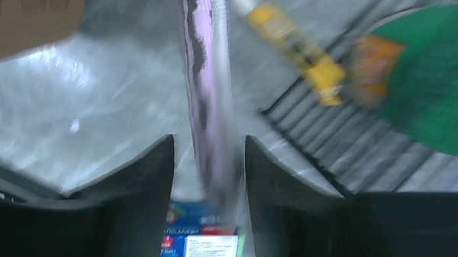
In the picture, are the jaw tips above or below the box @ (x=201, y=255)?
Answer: Above.
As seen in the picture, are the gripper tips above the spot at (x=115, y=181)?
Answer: Yes.
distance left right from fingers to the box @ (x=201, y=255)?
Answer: Left by 12 mm.
